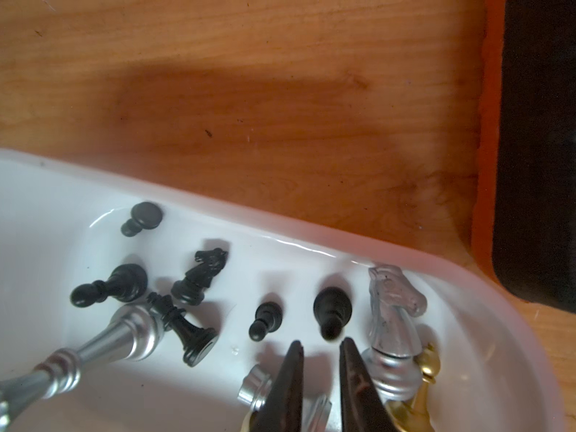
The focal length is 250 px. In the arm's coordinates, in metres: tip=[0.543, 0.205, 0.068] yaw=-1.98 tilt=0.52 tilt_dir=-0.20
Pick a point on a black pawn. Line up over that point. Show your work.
Black pawn: at (333, 309)
Where the gripper would land: (330, 328)
Gap right in the picture ≈ 0.001 m
Gap up in the picture ≈ 0.007 m
Picture right, in the arm's axes = (cos(yaw), sin(yaw)) = (cos(-1.98), sin(-1.98)) = (-0.398, -0.917)
Picture up, in the arm's axes = (-sin(yaw), cos(yaw)) = (0.917, -0.398)
Move = gap right × picture right + gap up × picture up = 0.001 × (-0.398, -0.917) + 0.007 × (0.917, -0.398) = (0.006, -0.004) m
Goal = tip + move = (0.543, 0.205) + (0.006, -0.004) = (0.549, 0.201) m
Length of the move = √(0.006² + (-0.004)²) = 0.007 m
Lined up before moving (within 0.02 m)? 0.007 < 0.02, so yes
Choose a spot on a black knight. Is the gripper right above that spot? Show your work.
Black knight: at (202, 275)
Where the gripper would land: (330, 328)
Gap right in the picture ≈ -0.073 m
Gap up in the picture ≈ 0.020 m
Picture right, in the arm's axes = (cos(yaw), sin(yaw)) = (cos(-1.98), sin(-1.98)) = (-0.398, -0.917)
Picture up, in the arm's axes = (-sin(yaw), cos(yaw)) = (0.917, -0.398)
Move = gap right × picture right + gap up × picture up = -0.073 × (-0.398, -0.917) + 0.020 × (0.917, -0.398) = (0.047, 0.059) m
Goal = tip + move = (0.543, 0.205) + (0.047, 0.059) = (0.590, 0.264) m
Length of the move = √(0.047² + 0.059²) = 0.075 m
Lined up (within 0.02 m)? 0.075 ≥ 0.02, so no
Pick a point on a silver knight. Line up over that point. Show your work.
Silver knight: at (393, 306)
Where the gripper would land: (330, 328)
Gap right in the picture ≈ 0.030 m
Gap up in the picture ≈ 0.011 m
Picture right, in the arm's axes = (cos(yaw), sin(yaw)) = (cos(-1.98), sin(-1.98)) = (-0.398, -0.917)
Picture up, in the arm's axes = (-sin(yaw), cos(yaw)) = (0.917, -0.398)
Move = gap right × picture right + gap up × picture up = 0.030 × (-0.398, -0.917) + 0.011 × (0.917, -0.398) = (-0.002, -0.032) m
Goal = tip + move = (0.543, 0.205) + (-0.002, -0.032) = (0.541, 0.173) m
Length of the move = √((-0.002)² + (-0.032)²) = 0.032 m
Lined up before moving (within 0.02 m)? 0.032 ≥ 0.02, so no
